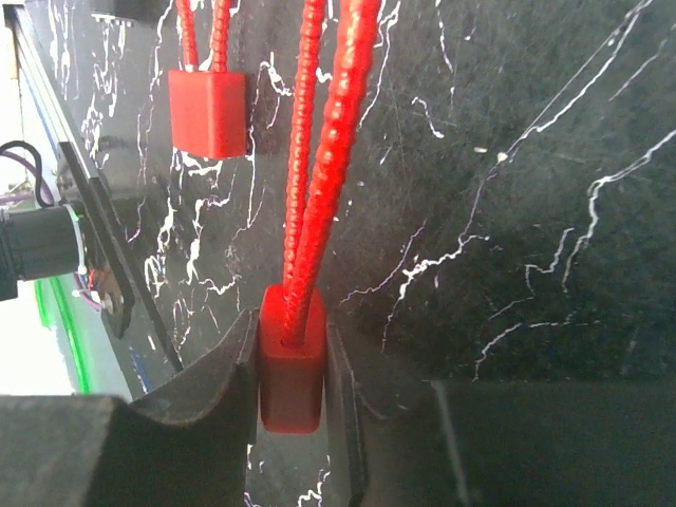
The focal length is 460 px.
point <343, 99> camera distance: 6.8 cm
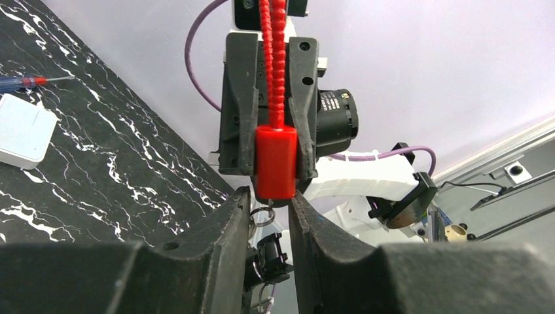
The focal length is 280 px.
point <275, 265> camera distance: 55.3 cm
